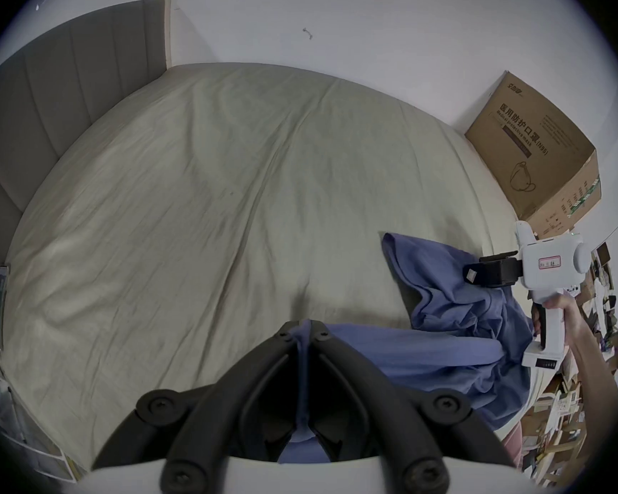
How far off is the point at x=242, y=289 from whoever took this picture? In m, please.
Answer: Approximately 0.193 m.
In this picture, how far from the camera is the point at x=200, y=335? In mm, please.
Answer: Maybe 162 mm.
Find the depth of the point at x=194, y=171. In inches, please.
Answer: Estimated at 9.7 in.
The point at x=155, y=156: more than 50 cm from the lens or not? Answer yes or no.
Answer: No
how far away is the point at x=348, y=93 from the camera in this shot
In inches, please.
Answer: 21.2 in, roughly.
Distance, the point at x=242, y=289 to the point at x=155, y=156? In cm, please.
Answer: Best guess: 26.8 cm.
